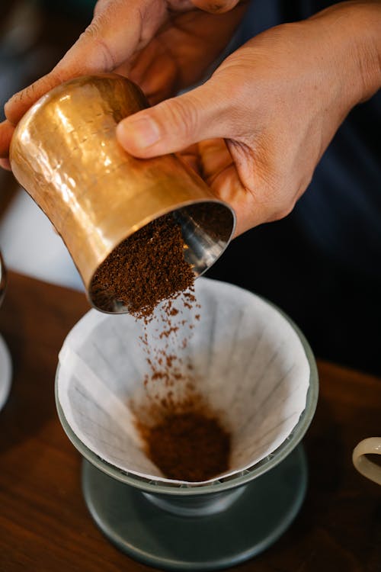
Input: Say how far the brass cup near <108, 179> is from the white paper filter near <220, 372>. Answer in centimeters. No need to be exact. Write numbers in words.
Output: fifteen centimetres
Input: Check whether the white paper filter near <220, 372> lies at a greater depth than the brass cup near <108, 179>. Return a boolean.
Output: true
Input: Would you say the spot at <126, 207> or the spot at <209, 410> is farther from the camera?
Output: the spot at <209, 410>
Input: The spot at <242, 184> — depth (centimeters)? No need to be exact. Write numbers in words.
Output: forty-one centimetres
